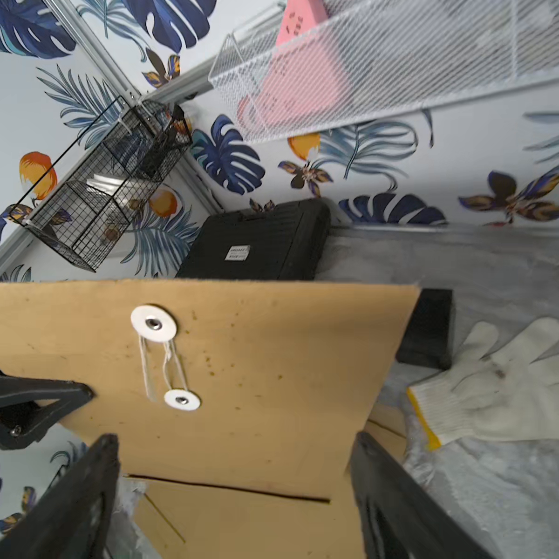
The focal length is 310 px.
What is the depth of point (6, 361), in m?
0.204
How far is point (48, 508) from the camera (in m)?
0.067
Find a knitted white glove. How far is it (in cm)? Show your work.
Position in the image: (496, 398)
Endpoints: (519, 334), (521, 440)
Size in the image = √((521 − 519)² + (440 − 334)²) = 106 px
True size ≈ 12.4 cm
Depth = focal length × true size ÷ size in the image = 310 × 12.4 ÷ 106 = 36.3 cm
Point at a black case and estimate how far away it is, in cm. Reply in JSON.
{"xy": [285, 234], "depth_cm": 68.4}
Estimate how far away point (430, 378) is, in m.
0.444
